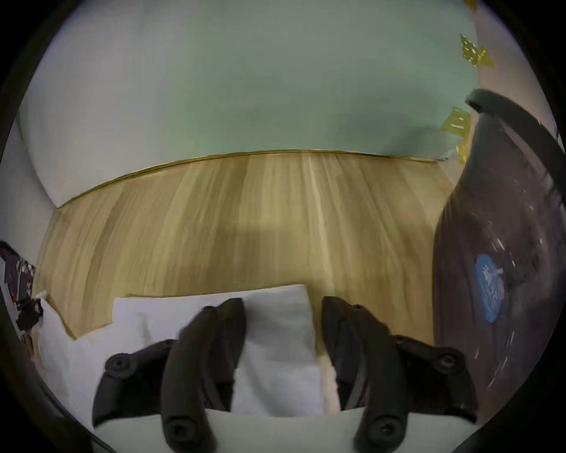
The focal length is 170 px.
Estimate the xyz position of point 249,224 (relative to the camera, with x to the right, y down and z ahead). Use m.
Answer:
(-0.030, -0.002, 0.148)

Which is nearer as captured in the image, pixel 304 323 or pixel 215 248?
pixel 304 323

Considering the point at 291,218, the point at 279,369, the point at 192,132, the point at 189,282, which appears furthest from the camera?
the point at 192,132

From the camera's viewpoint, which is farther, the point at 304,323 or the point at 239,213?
the point at 239,213

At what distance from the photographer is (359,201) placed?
16.2 centimetres

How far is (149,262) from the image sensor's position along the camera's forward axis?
0.125 m

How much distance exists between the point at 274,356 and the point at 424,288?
13.8cm

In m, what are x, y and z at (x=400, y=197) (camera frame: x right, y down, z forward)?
(0.140, -0.035, 0.167)

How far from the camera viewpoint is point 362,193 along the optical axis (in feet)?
0.551

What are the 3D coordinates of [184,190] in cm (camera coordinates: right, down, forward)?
(-11.7, -4.3, 17.3)

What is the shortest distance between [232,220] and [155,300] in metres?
0.101

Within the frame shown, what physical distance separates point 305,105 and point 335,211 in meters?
0.131

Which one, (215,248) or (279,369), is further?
(215,248)

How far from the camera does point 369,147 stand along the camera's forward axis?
203 millimetres

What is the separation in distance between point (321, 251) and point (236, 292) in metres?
0.074

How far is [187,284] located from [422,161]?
369 mm

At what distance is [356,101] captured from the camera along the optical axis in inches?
6.11

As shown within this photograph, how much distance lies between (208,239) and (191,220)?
32 millimetres

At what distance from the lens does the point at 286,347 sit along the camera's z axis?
9.5 cm

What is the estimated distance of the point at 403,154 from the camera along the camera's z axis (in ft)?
0.675

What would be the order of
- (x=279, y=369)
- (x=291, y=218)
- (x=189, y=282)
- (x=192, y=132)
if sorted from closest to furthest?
(x=279, y=369)
(x=189, y=282)
(x=291, y=218)
(x=192, y=132)

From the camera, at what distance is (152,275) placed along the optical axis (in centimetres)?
11.9

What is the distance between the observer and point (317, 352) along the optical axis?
9.3 cm
